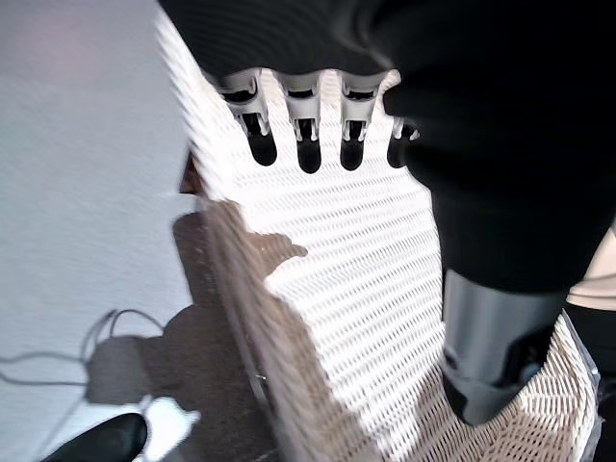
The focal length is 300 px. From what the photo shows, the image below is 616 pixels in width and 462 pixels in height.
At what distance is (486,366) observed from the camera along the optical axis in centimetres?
7.4

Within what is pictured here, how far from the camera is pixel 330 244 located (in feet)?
0.95

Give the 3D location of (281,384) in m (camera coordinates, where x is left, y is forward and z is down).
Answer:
(0.019, 0.170, 0.076)

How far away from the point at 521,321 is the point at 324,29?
0.08 m

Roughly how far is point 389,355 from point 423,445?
0.256ft

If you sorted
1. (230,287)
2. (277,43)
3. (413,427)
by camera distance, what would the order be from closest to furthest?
(277,43), (230,287), (413,427)

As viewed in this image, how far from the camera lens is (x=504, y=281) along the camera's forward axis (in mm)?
60

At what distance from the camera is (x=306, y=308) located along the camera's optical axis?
0.26 meters

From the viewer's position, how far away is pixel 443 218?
0.06m

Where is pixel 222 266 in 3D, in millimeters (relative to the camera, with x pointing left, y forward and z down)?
(56, 185, 11)

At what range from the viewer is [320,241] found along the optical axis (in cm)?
28.6

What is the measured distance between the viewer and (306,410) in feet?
0.57

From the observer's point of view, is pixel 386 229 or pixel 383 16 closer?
pixel 383 16

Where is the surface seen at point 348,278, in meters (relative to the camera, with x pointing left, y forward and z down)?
(-0.033, 0.288, 0.029)

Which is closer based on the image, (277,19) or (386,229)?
(277,19)

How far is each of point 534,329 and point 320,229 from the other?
230mm

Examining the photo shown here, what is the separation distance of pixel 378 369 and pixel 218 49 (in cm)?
26.4

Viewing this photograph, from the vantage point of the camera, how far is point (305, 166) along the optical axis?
0.566 feet

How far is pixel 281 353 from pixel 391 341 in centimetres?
14.9

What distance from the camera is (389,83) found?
0.786 ft

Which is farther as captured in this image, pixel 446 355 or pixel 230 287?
pixel 230 287

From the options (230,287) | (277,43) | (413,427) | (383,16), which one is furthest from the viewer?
(413,427)

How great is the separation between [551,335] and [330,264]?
0.22m
